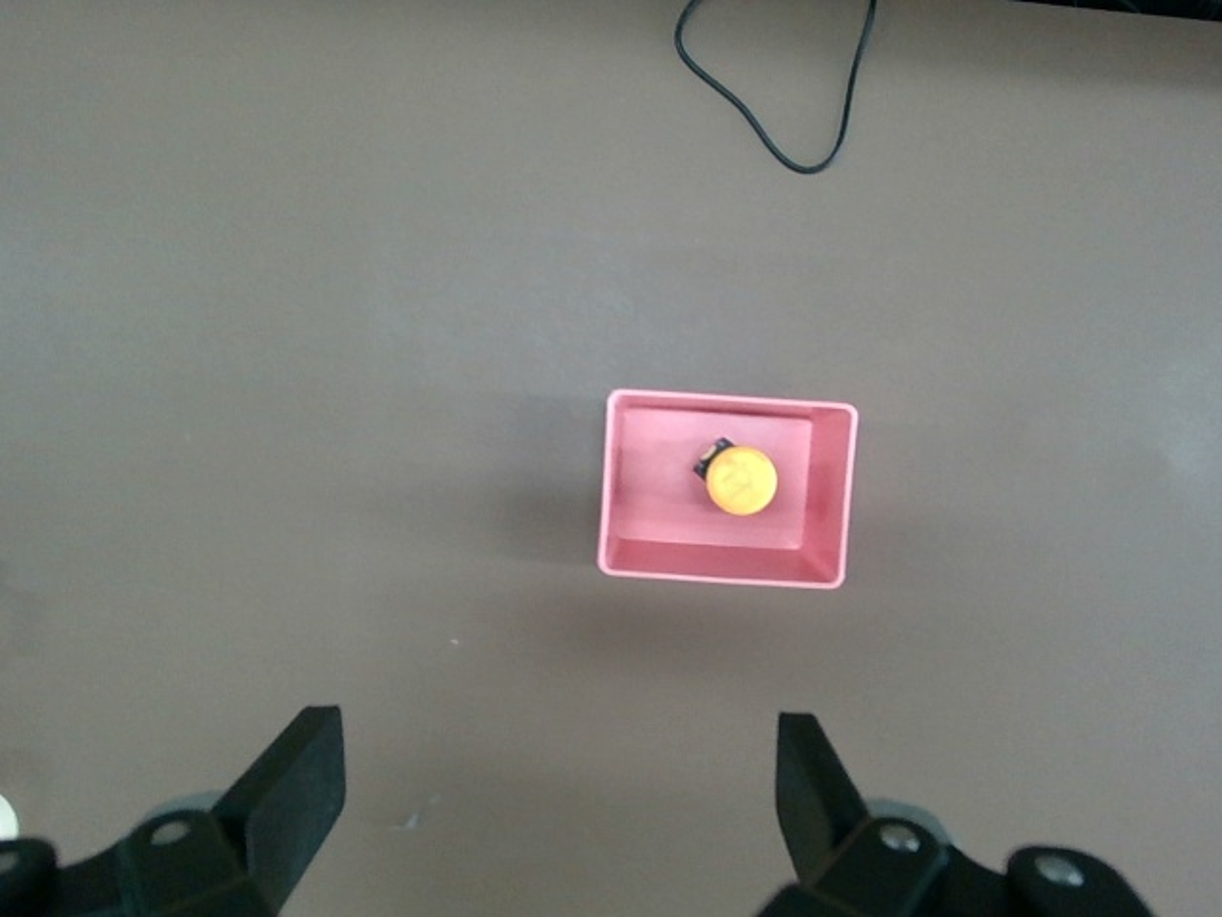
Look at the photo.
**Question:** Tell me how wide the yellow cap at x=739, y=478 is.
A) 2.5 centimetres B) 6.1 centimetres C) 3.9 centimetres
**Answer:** C) 3.9 centimetres

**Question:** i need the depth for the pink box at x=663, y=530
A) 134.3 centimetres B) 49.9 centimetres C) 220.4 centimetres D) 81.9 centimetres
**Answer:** B) 49.9 centimetres

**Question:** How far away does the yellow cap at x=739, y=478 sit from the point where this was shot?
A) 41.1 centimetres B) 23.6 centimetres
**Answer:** A) 41.1 centimetres

